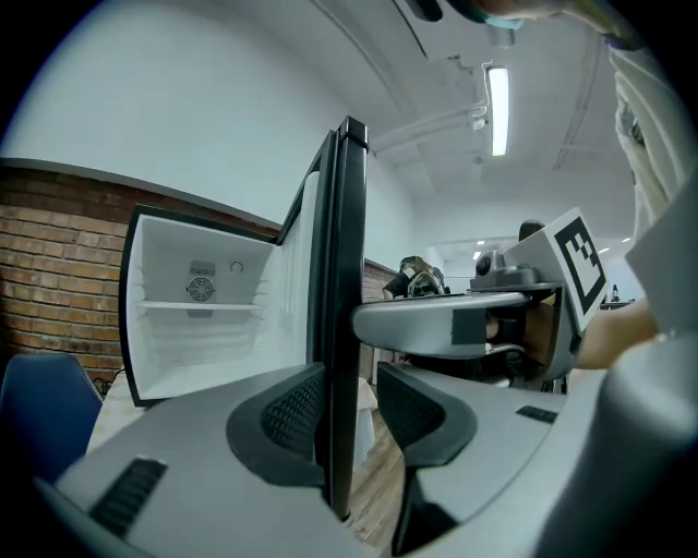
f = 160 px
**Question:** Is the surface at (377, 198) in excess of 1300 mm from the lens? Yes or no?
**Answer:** yes

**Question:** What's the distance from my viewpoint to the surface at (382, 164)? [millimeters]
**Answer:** approx. 1909 mm

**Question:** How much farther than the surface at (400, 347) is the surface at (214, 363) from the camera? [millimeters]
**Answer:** approx. 378 mm

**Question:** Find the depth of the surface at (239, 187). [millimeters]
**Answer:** approx. 629 mm

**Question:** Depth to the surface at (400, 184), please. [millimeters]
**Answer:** approx. 2454 mm

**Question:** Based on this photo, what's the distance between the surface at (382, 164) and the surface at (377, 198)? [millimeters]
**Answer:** approx. 634 mm

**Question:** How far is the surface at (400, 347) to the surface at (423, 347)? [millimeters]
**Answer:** approx. 14 mm

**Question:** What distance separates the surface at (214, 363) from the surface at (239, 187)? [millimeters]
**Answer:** approx. 765 mm

